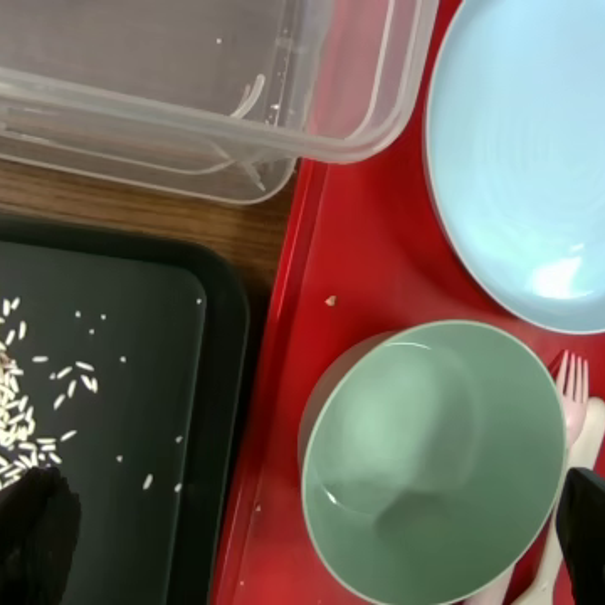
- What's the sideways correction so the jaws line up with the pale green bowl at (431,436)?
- Right: 55 mm.
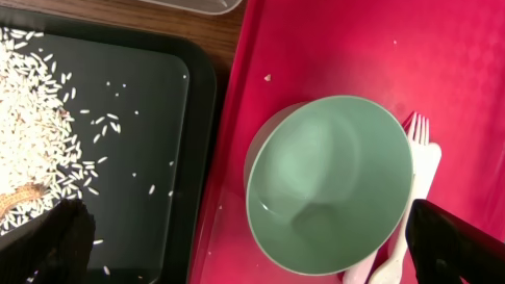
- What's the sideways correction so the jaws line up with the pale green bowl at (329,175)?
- Right: 62 mm.
